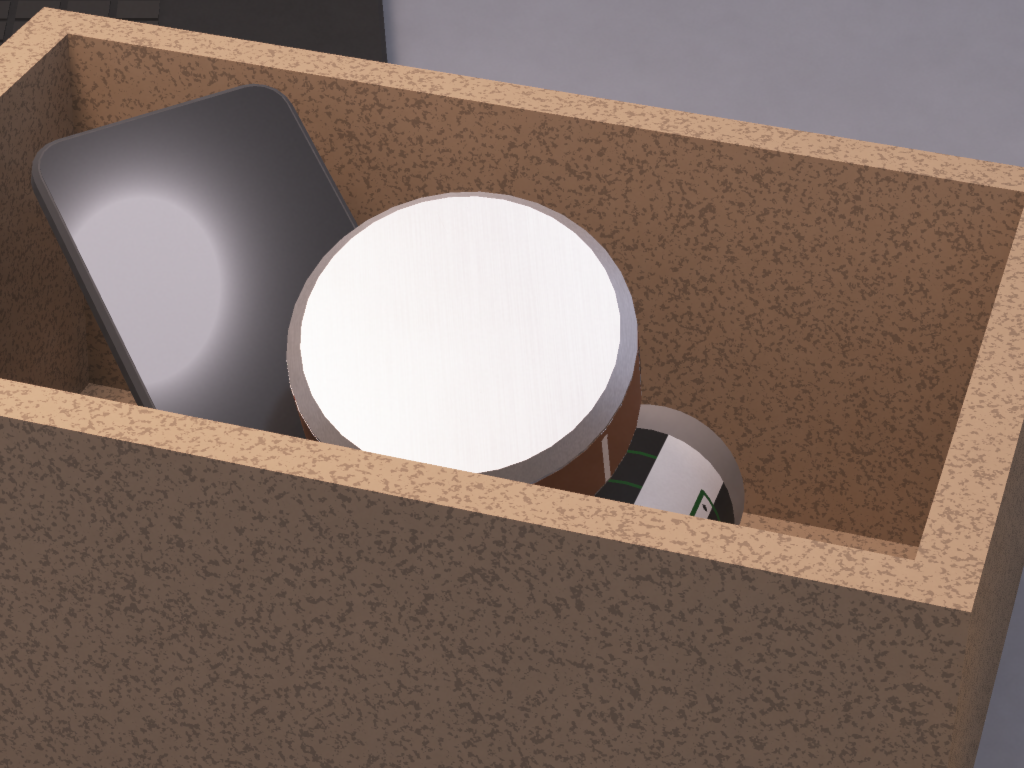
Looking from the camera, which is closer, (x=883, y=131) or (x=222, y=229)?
(x=222, y=229)

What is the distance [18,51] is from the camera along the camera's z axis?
75.4 cm

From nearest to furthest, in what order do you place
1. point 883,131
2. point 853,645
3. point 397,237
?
1. point 853,645
2. point 397,237
3. point 883,131

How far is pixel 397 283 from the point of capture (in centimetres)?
65.5

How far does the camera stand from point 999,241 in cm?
71.1

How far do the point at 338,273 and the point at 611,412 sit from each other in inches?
3.01

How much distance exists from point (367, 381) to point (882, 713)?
5.99 inches

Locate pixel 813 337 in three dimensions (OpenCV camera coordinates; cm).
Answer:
(8.3, -1.3, 74.3)

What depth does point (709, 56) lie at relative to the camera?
104.5 cm

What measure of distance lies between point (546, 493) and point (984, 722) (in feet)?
0.605

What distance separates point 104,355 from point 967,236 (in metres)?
0.268

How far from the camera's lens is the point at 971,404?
0.614 metres

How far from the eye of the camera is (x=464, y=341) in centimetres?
64.6

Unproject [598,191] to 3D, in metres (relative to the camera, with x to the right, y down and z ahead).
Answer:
(0.024, -0.053, 0.740)

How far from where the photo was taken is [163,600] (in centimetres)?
61.1

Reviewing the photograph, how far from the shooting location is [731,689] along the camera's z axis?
22.66 inches

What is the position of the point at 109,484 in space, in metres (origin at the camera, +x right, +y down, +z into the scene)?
(-0.089, 0.022, 0.598)

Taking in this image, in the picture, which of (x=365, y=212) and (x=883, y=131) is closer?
(x=365, y=212)

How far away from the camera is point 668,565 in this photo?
0.564 meters

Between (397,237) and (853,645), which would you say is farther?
(397,237)

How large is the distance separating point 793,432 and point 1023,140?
0.277m

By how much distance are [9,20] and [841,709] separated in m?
0.564

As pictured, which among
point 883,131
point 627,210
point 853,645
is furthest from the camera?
point 883,131
